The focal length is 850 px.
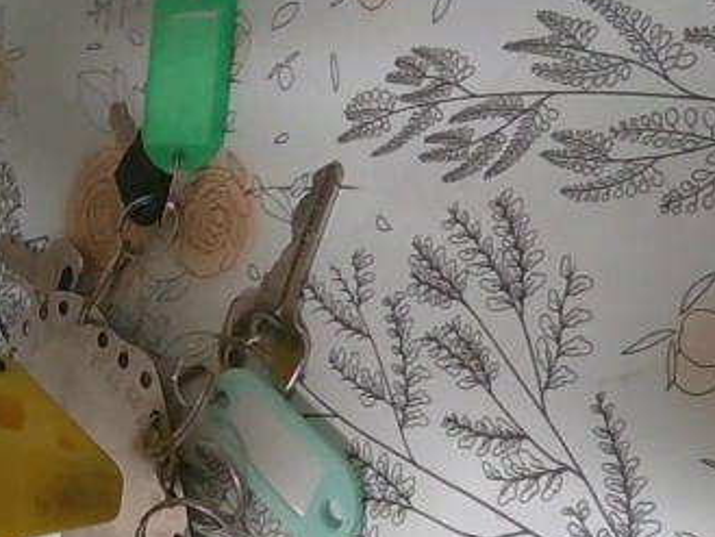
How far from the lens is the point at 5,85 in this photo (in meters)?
0.28

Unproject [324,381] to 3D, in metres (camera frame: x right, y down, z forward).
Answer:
(-0.007, 0.024, 0.176)

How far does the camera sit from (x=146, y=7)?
23.1cm

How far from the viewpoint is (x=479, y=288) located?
15.4 cm

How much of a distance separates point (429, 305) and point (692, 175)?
54 mm

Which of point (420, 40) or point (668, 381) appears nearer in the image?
point (668, 381)

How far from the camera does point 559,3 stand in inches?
5.90

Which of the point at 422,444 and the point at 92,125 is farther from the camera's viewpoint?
the point at 92,125

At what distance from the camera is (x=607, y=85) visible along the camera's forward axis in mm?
142

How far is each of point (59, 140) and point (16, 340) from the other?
0.191ft

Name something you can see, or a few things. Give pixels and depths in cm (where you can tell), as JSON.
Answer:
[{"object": "green-tagged key", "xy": [185, 42], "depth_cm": 20.8}, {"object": "perforated keyring strap", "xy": [77, 375]}]

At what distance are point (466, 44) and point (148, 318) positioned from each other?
0.11m

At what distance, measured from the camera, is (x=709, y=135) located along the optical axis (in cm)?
12.9

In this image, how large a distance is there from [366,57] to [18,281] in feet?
0.46

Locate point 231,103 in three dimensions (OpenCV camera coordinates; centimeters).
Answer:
(-2.8, -3.8, 20.5)

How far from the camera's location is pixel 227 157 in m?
0.20

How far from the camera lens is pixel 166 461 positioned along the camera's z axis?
7.96 inches

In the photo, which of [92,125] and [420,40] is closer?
[420,40]
